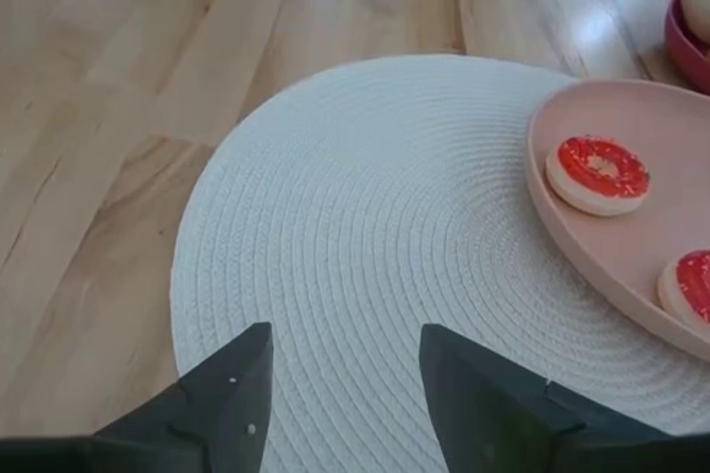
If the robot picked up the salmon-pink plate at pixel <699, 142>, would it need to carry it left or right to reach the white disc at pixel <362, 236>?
left
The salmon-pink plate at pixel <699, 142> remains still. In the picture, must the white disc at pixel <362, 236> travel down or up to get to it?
up
